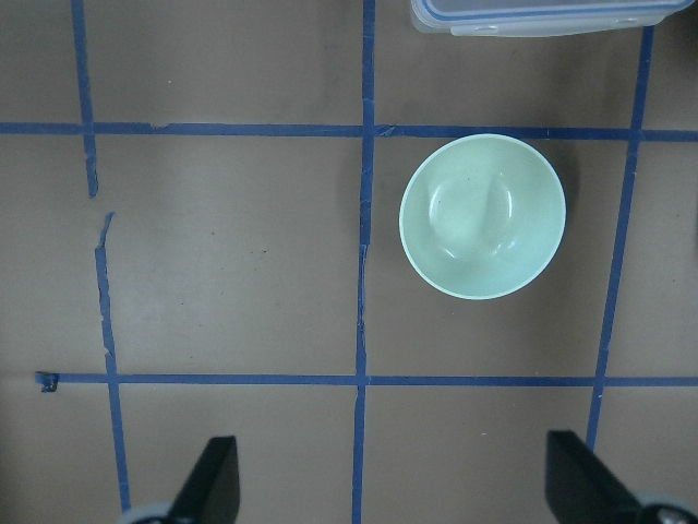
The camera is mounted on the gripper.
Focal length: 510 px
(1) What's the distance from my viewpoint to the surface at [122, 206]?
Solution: 46.3 centimetres
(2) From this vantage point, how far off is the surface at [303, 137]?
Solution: 44.8 centimetres
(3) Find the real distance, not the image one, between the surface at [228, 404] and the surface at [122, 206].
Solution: 21.6 centimetres
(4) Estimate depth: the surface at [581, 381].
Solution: 50.3 centimetres
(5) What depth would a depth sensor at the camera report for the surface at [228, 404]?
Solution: 50.9 centimetres
